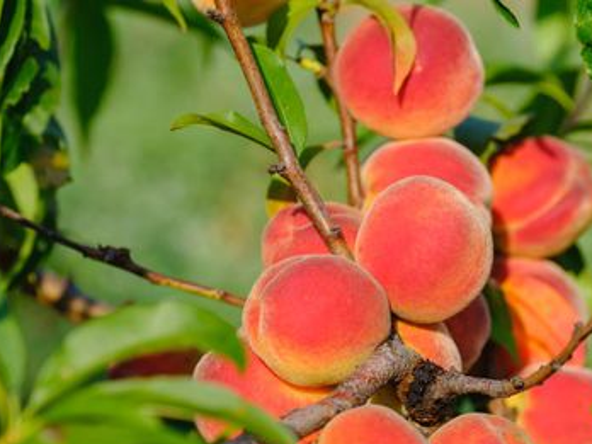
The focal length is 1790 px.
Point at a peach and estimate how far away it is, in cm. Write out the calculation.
Pixel: (315, 318)
Endpoints: (244, 325), (388, 310)
Size in pixels = sqrt((388 - 244)**2 + (325 - 310)**2) = 145 px
Actual size ~ 7.2 cm
Distance from the camera = focal length * actual size / size in pixels = 1790 * 7.2 / 145 = 88.9 cm
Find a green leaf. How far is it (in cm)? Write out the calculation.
Pixel: (172, 405)
Endpoints: (43, 409), (291, 436)
Size in pixels = sqrt((291 - 43)**2 + (436 - 409)**2) = 249 px
Actual size ~ 9.5 cm
Distance from the camera = focal length * actual size / size in pixels = 1790 * 9.5 / 249 = 68.3 cm
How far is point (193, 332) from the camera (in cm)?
70.6
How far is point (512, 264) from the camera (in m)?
1.087
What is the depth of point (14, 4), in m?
0.953
